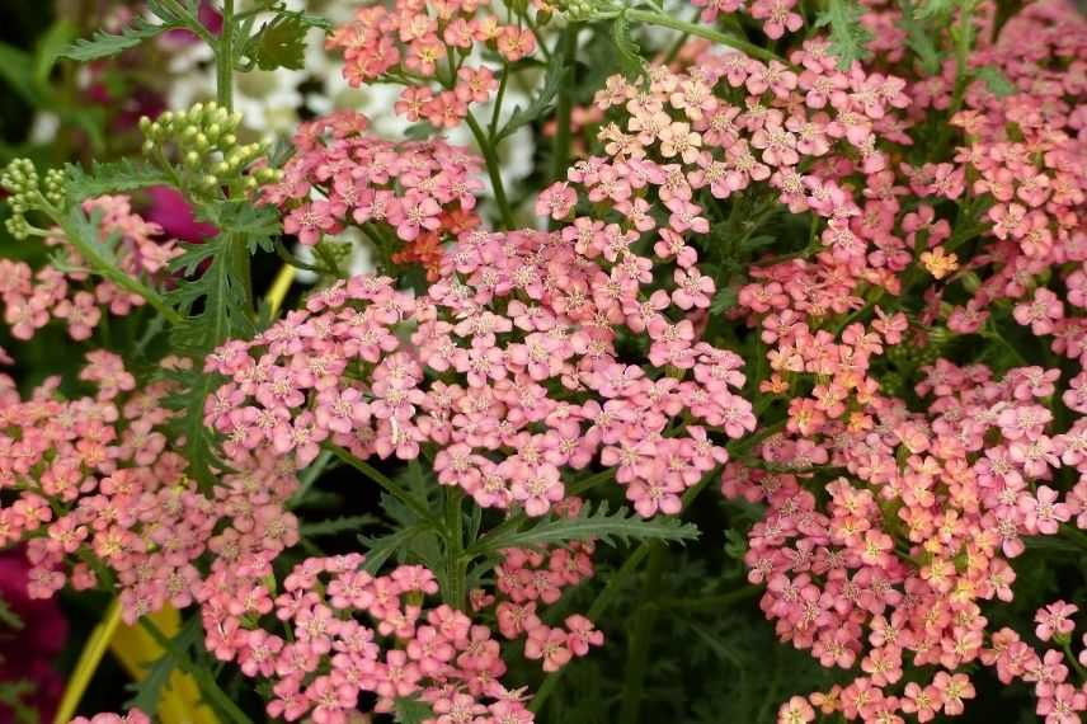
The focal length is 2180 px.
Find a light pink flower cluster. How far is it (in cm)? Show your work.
Location: (499, 372)
Edge pixels: (210, 368), (739, 372)
Apparent size = √((739 - 210)² + (372 - 368)²) = 529 px
Real size ≈ 7.9 cm
Distance = focal length · real size / apparent size = 2180 · 7.9 / 529 = 32.6 cm
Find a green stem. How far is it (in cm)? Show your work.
Location: (702, 33)
Edge pixels: (626, 10), (787, 61)
Apparent size = √((787 - 626)² + (61 - 10)²) = 169 px
Real size ≈ 2.8 cm
Distance = focal length · real size / apparent size = 2180 · 2.8 / 169 = 36.1 cm
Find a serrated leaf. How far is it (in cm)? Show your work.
Location: (593, 529)
Edge pixels: (479, 541), (697, 529)
Apparent size = √((697 - 479)² + (541 - 529)²) = 218 px
Real size ≈ 3.3 cm
Distance = focal length · real size / apparent size = 2180 · 3.3 / 218 = 33.0 cm
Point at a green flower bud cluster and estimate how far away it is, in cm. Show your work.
Location: (207, 147)
Edge pixels: (141, 118), (277, 178)
Apparent size = √((277 - 141)² + (178 - 118)²) = 149 px
Real size ≈ 2.3 cm
Distance = focal length · real size / apparent size = 2180 · 2.3 / 149 = 33.7 cm
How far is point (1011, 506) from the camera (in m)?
0.33
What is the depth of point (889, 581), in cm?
33.5
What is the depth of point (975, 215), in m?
0.37
